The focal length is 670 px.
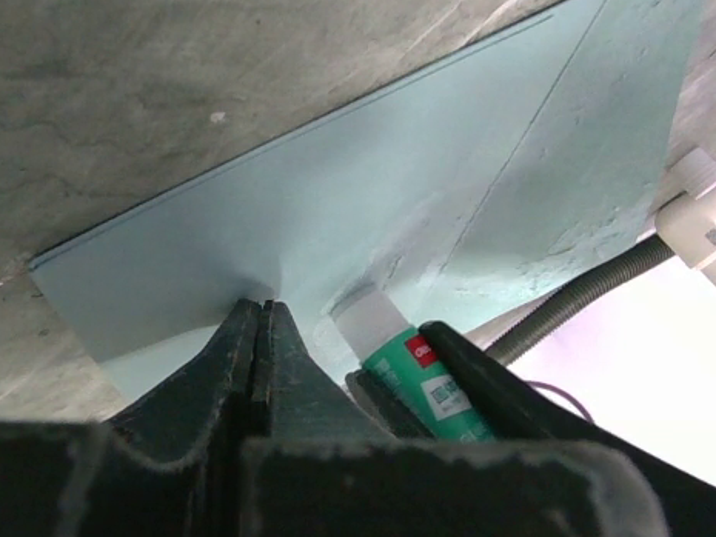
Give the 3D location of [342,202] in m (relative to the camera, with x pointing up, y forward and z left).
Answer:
(0.013, 0.130, 0.003)

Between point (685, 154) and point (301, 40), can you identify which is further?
point (685, 154)

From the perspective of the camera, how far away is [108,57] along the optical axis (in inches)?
2.51

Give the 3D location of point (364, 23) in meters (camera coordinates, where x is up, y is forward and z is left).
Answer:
(0.032, 0.086, -0.001)

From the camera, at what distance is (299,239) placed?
5.22 inches

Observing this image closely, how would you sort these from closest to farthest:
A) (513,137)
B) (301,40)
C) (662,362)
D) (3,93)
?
1. (3,93)
2. (301,40)
3. (513,137)
4. (662,362)

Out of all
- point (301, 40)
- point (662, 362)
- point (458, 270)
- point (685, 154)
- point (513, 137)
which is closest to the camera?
point (301, 40)

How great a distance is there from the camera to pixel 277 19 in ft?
0.246

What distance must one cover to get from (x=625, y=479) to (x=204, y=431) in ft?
0.171

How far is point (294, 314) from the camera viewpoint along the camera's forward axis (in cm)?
17.2

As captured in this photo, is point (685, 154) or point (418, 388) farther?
point (685, 154)

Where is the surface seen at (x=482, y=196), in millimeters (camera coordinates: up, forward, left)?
(20, 185, -33)

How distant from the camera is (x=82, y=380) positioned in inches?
5.13

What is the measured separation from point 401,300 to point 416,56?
133mm

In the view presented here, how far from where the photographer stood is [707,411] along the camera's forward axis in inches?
31.96

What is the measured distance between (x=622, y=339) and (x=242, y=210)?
825mm

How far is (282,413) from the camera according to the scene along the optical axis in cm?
8.4

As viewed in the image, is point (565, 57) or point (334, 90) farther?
point (565, 57)

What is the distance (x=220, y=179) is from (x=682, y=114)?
22.9 centimetres

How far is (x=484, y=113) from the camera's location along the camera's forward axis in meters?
0.135

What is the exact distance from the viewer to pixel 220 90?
0.260ft

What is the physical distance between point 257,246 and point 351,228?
0.092ft
